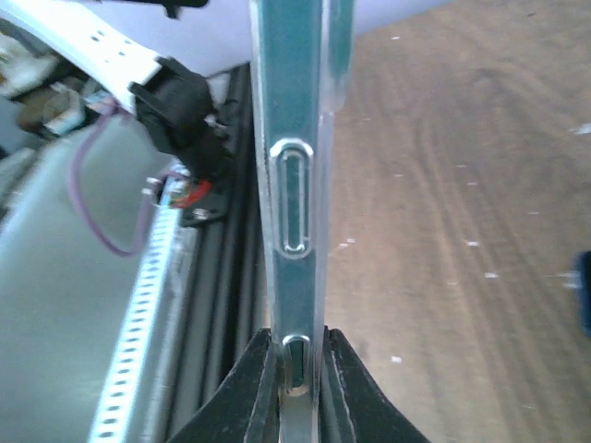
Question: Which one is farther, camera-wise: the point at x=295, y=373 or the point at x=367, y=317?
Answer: The point at x=367, y=317 is the farther one.

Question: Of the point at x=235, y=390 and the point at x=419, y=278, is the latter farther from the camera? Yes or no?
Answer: yes

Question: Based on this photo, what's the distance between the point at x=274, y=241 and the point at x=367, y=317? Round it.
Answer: Estimated: 26 centimeters.

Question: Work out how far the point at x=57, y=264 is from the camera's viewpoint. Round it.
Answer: Looks like 52 centimeters.

